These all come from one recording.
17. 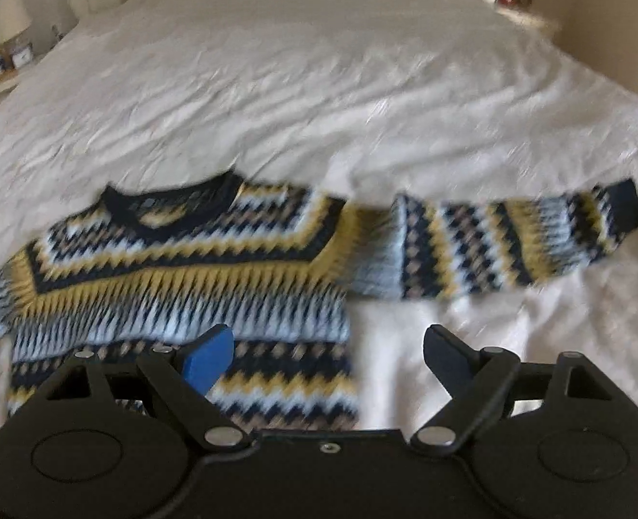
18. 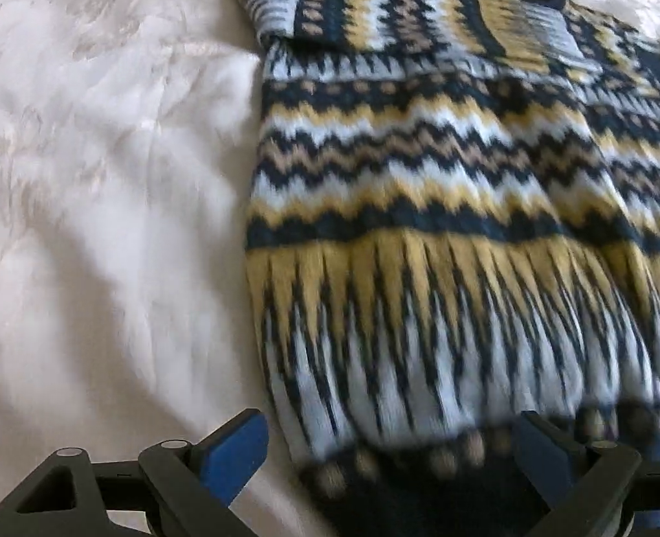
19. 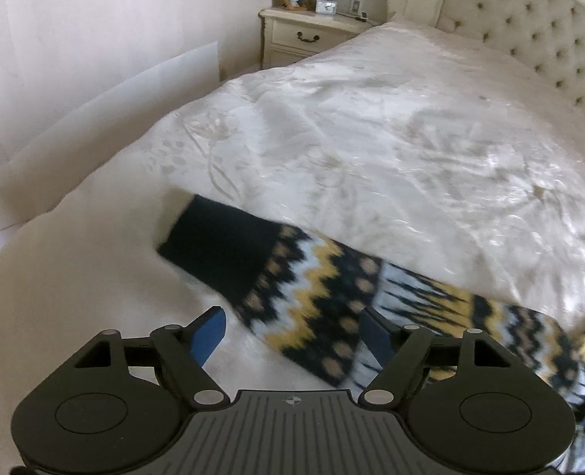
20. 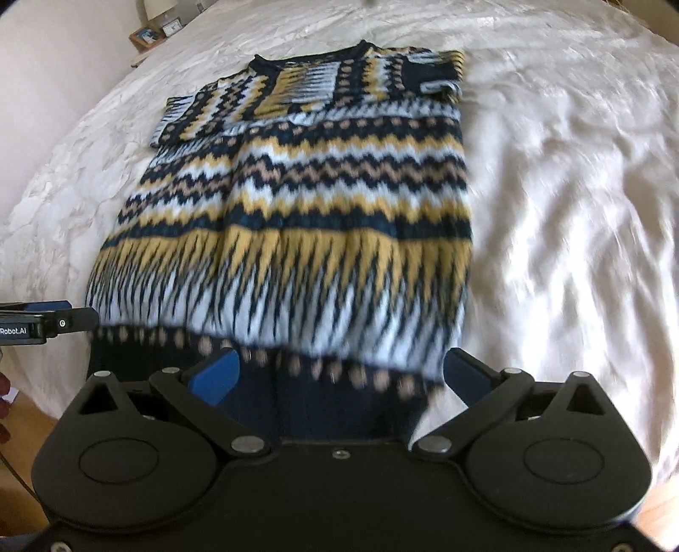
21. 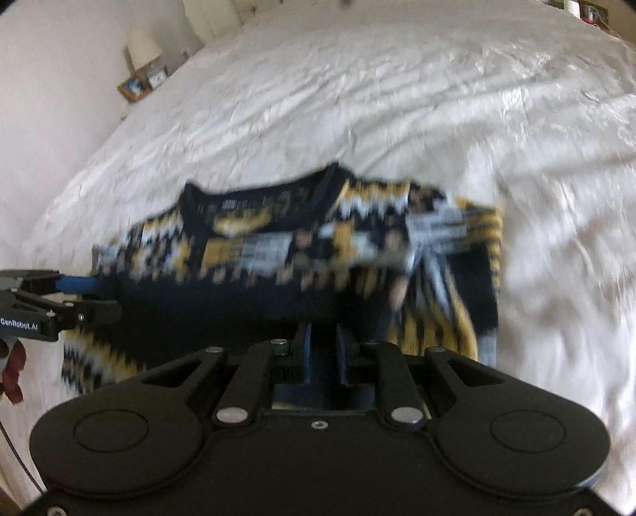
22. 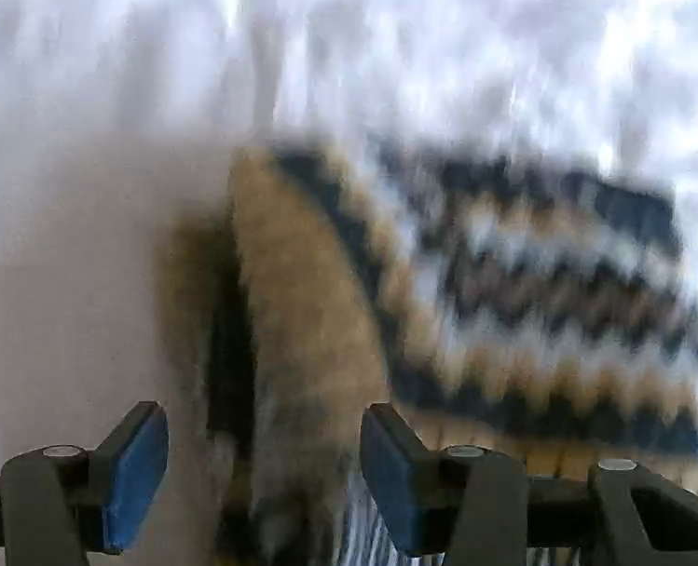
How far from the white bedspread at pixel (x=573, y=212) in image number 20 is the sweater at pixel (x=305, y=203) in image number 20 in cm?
20.6
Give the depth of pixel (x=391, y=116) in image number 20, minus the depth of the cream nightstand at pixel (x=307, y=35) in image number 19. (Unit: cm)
-83.3
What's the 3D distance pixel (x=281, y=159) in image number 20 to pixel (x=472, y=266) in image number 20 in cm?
19.1
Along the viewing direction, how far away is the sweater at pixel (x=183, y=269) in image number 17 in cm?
35.5
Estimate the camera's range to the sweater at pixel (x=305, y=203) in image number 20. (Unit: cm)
23.5
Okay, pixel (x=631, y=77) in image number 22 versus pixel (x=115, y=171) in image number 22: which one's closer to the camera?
pixel (x=115, y=171) in image number 22
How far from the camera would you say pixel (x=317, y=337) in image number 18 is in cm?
18.6
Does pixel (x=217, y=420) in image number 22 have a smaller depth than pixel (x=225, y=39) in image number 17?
Yep
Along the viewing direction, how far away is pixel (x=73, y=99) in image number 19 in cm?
59.9
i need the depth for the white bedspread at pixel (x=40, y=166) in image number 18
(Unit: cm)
23.1
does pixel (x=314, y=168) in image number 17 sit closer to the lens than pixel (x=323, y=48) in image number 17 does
Yep
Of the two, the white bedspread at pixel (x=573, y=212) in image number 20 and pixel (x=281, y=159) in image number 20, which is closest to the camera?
white bedspread at pixel (x=573, y=212) in image number 20
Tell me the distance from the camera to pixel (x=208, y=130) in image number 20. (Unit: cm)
32.8
